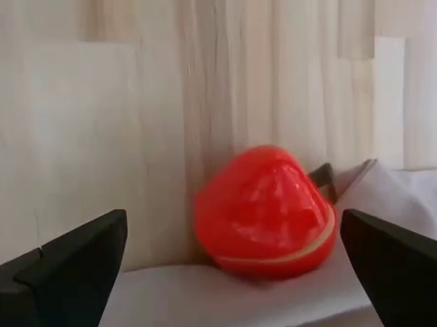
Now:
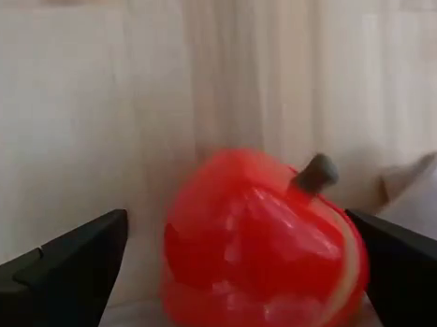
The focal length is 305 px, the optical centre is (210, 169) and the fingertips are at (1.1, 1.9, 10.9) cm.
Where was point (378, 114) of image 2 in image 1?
[321, 131]
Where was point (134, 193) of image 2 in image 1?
[138, 185]
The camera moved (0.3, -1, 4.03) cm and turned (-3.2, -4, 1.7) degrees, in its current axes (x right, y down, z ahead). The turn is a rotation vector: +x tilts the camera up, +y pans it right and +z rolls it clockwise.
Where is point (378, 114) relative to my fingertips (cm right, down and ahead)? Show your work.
In image 1: (321, 131)
Lens distortion: small
With the camera's turn undone = (321, 131) rotated by (3.2, 4, -1.7) degrees = (345, 108)
Disparity in x = 345 - 378 = -33 px
Pixels from centre = 345 - 210 = 135 px
Depth = (focal length × move right - pixels from centre × move ahead) / disparity = (305 × 0.3 - 135 × 4.03) / (-33) = (91.5 - 544.05) / (-33) = -452.55 / (-33) = 13.7 cm
Right of the camera = (x - centre x) × depth / focal length = (378 - 210) × 13.7 / 305 = 7.5 cm
Down from the camera = (y - centre y) × depth / focal length = (114 - 169) × 13.7 / 305 = -2.5 cm
From the fingertips = (right, down, depth) - fingertips = (7.5, -2.5, 13.7) - (1.1, 1.9, 10.9) = (6.4, -4.4, 2.8) cm
Between the fingers? no
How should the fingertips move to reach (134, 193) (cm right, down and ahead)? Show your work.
In image 1: (138, 185)
Lens distortion: small
With the camera's turn undone = (138, 185) rotated by (3.2, 4, -1.7) degrees = (160, 170)
Disparity in x = 160 - 134 = 26 px
Pixels from centre = 160 - 210 = -50 px
Depth = (focal length × move right - pixels from centre × move ahead) / disparity = (305 × 0.3 - (-50) × 4.03) / 26 = (91.5 - (-201.5)) / 26 = 293 / 26 = 11.3 cm
Right of the camera = (x - centre x) × depth / focal length = (134 - 210) × 11.3 / 305 = -2.8 cm
Down from the camera = (y - centre y) × depth / focal length = (193 - 169) × 11.3 / 305 = 0.9 cm
From the fingertips = (right, down, depth) - fingertips = (-2.8, 0.9, 11.3) - (1.1, 1.9, 10.9) = (-3.9, -1.0, 0.4) cm
Between the fingers? maybe
